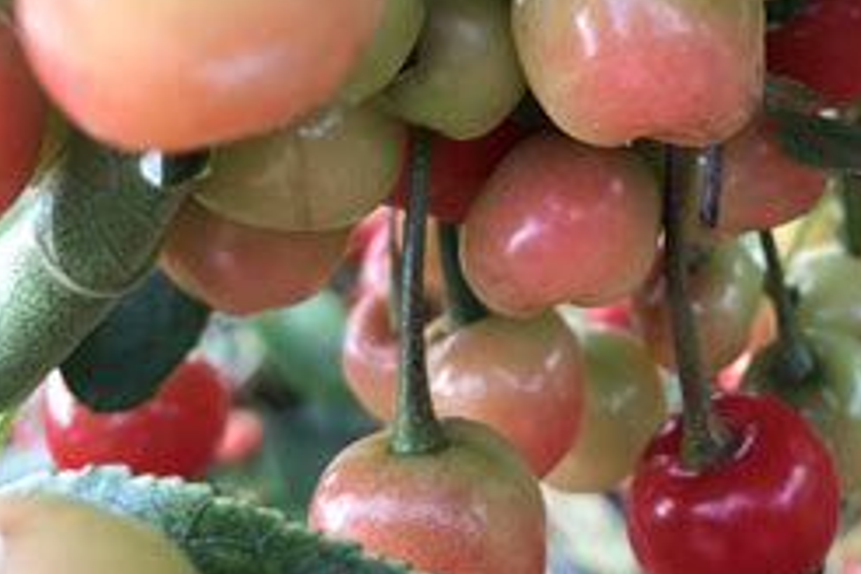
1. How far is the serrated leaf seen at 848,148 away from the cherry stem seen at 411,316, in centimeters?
3.9
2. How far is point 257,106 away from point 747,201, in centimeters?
8.5
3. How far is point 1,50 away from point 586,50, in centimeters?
4.0
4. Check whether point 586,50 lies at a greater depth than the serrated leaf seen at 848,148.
no
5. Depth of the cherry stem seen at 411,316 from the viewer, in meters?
0.221
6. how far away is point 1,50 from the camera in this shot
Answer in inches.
7.3
